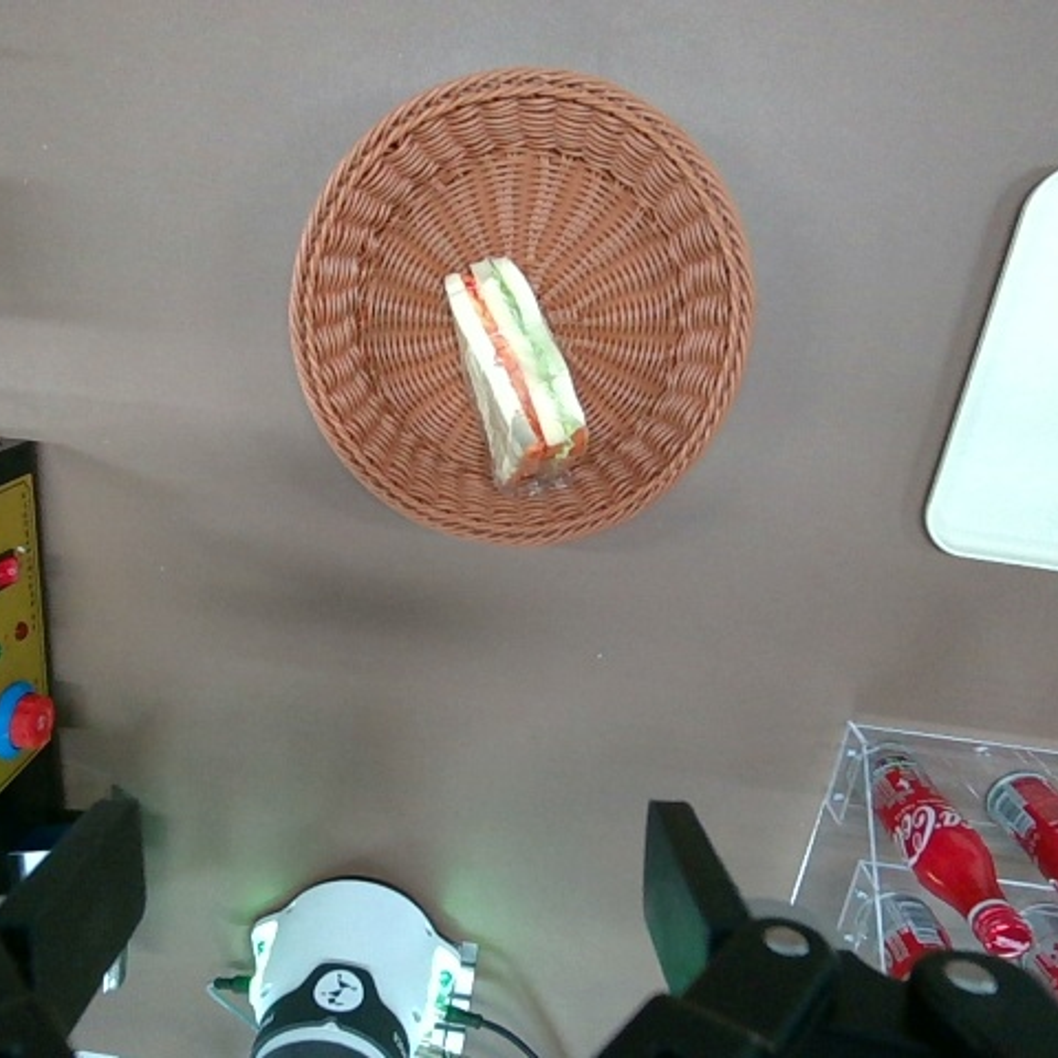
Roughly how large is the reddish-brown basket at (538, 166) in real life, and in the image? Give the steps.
Actual span ~ 29.1 cm
Opposite edges: (463, 536), (578, 76)
Apparent span = sqrt((578 - 463)**2 + (536 - 76)**2) = 474 px
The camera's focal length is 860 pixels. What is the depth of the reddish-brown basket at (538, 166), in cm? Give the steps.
Depth = focal length * actual span / apparent span = 860 * 29.1 / 474 = 52.8 cm
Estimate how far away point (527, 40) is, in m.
0.54
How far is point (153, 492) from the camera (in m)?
0.65
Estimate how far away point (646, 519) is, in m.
0.63
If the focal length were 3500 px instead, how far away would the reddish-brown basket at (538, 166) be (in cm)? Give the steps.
Depth = focal length * actual span / apparent span = 3500 * 29.1 / 474 = 214.9 cm
